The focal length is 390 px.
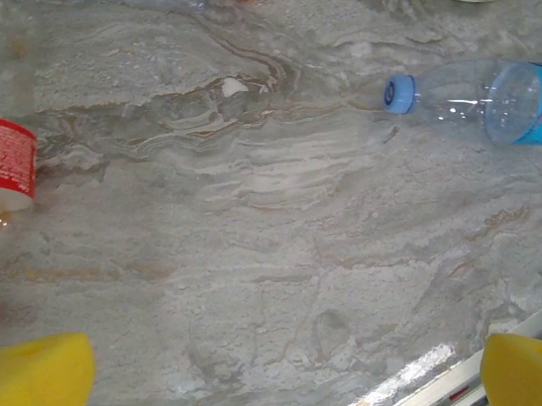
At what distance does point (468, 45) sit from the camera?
397mm

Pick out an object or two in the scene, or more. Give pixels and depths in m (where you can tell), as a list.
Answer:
- blue-labelled clear bottle [494, 95]
- marbled counter [257, 258]: 0.301 m

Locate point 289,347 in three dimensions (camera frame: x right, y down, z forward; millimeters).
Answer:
(14, 107, 286)

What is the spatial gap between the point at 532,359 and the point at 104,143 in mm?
308

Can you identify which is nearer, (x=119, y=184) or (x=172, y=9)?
(x=119, y=184)

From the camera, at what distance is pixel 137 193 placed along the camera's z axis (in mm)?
302

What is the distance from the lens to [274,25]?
1.203ft

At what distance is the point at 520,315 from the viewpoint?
0.32m

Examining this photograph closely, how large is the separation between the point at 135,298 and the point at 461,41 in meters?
0.40

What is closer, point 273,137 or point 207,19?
point 273,137

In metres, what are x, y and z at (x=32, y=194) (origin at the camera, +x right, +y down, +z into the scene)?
(-0.161, -0.006, 0.264)

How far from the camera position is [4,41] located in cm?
32.0

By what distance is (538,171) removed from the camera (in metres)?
0.37

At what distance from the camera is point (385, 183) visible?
1.106 feet

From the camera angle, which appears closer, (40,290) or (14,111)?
(40,290)

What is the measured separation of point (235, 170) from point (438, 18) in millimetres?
277

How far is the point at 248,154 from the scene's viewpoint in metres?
0.33

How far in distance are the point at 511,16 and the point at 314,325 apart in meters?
0.40
